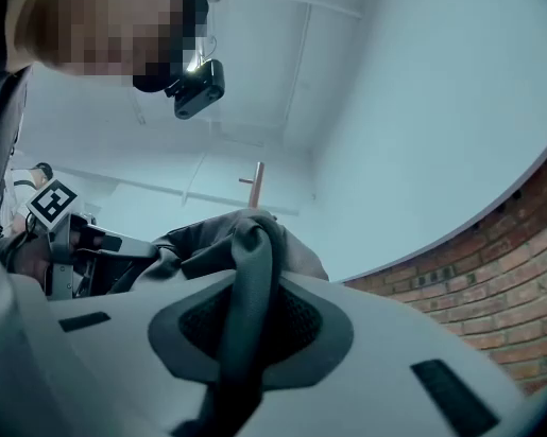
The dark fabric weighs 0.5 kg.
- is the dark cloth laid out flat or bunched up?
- bunched up
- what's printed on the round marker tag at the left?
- The tag is square, not round, and it has a black and white block pattern on it.
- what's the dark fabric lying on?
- It's draped over the pale curved surface, across the dark rounded panel in the middle.
- From where this photo was taken, how far away is the point at (245, 298)?
- From the viewpoint of this photo, the point at (245, 298) is 0.09 meters away.
- Compute the depth of the surface at (139, 121) in camera coordinates.
- The surface at (139, 121) sits 1.97 meters from the camera.
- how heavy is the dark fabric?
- 0.5 kg
- Please report the distance between the lens and the surface at (129, 103).
- The camera's distance to the surface at (129, 103) comes out to 1.64 meters.
